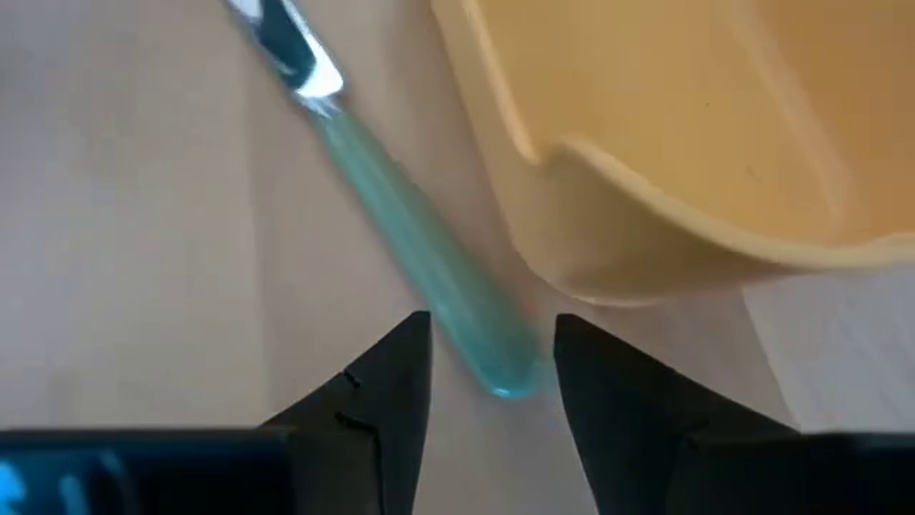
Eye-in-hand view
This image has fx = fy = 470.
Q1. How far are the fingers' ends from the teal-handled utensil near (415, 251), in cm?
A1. 3.8

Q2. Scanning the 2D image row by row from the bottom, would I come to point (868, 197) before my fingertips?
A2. no

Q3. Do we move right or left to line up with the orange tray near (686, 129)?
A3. right

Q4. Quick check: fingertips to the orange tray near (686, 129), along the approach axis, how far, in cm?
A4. 6.6

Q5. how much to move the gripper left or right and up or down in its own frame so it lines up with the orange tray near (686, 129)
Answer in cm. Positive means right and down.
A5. 6.8, -4.0

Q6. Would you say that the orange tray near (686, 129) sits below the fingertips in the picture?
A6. no

